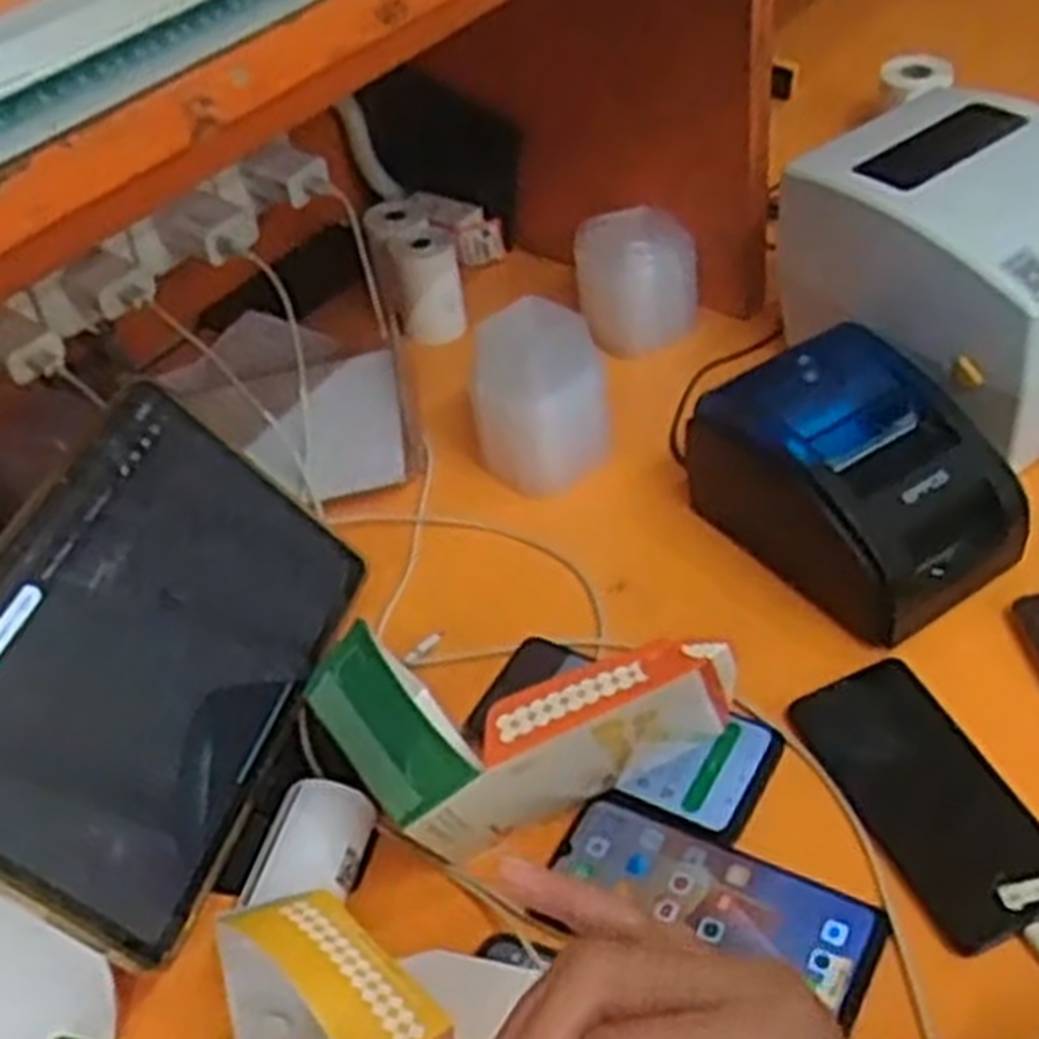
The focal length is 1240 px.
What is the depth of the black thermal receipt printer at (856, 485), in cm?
75.1
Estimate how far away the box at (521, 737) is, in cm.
61.4
